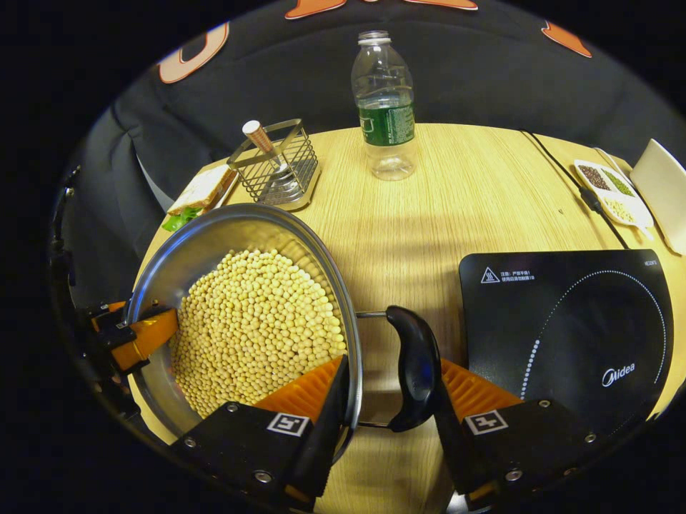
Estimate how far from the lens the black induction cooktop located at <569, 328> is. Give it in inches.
3.5 in.
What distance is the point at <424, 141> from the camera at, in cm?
31.9 cm.
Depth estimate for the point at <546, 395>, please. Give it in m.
0.072 m.
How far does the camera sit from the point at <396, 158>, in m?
0.248 m.
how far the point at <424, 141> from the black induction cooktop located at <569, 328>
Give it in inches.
14.2 in.
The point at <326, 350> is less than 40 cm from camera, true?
Yes.
